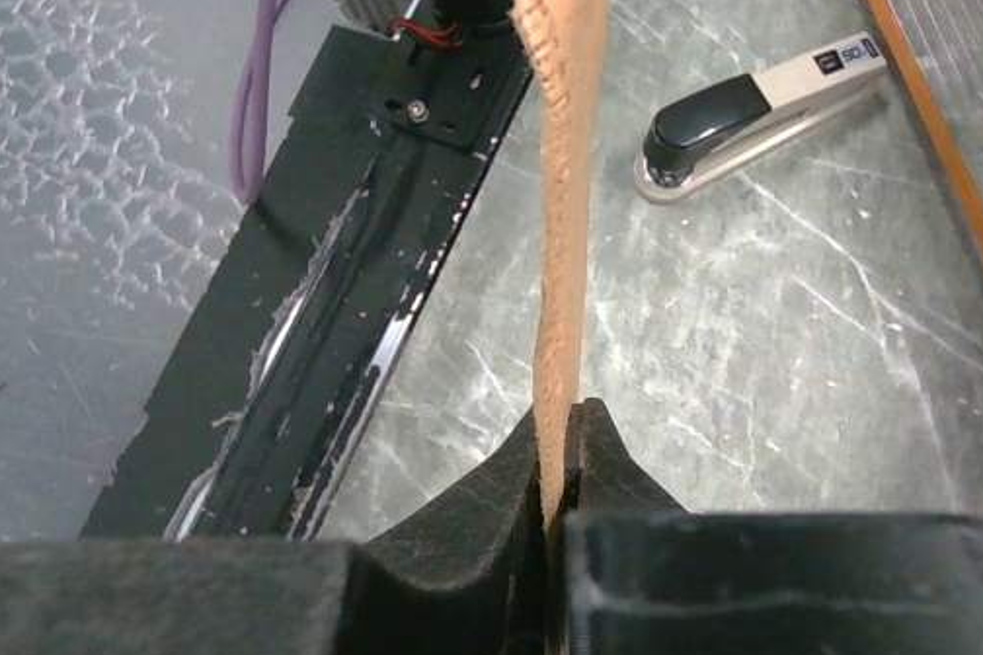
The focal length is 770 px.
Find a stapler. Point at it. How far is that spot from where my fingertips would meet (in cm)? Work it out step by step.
Where the fingertips would meet: at (585, 405), depth ≈ 14.9 cm
Stapler: at (740, 117), depth ≈ 39.5 cm
Ahead = object depth - fingertip depth = 39.5 - 14.9 = 24.6 cm
Right of the fingertips ≈ 7.4 cm
Down from the fingertips ≈ -12.0 cm
Straight-line distance = √(ahead² + right² + down²) = √(24.6² + 7.4² + (-12.0)²) = 28.4 cm
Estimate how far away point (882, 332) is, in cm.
42.3
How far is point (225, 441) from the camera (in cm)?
41.4
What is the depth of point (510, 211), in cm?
44.4
